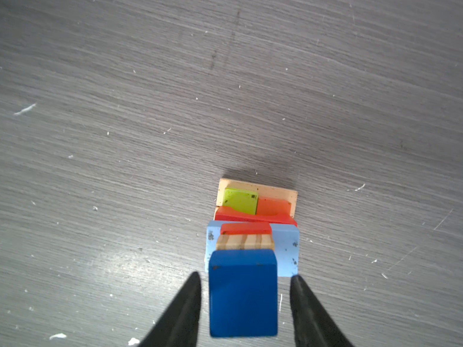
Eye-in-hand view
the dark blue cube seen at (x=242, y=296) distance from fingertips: 1.3 centimetres.
